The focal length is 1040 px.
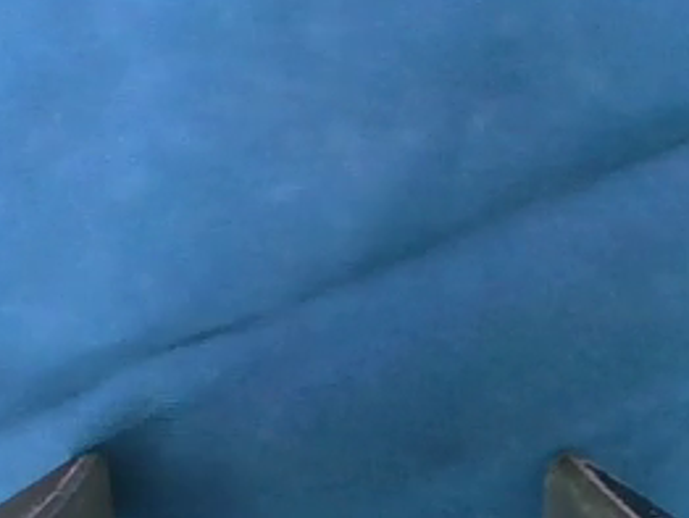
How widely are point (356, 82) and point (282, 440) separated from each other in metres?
0.052

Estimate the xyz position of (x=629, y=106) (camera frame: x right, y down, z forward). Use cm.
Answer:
(3.7, -1.9, 13.6)

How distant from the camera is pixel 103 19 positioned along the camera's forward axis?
5.52 inches

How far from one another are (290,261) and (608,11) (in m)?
0.053

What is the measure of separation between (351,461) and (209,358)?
26 millimetres

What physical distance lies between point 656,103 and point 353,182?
4.1 centimetres

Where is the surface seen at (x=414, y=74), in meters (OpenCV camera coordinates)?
(0.009, -0.024, 0.138)

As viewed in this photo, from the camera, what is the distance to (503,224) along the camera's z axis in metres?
0.143

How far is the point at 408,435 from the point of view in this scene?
0.149 m

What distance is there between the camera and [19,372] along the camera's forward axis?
6.05 inches

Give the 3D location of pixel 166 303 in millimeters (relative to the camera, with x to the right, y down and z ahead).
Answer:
(-26, 7, 150)

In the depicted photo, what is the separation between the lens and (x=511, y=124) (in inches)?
5.45

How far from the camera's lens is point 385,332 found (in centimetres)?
14.6

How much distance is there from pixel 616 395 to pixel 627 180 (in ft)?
0.099

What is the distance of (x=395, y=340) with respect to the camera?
14.6 cm

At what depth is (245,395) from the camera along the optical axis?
0.150m

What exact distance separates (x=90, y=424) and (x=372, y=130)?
0.061 metres

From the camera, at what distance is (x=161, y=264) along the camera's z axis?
0.149m
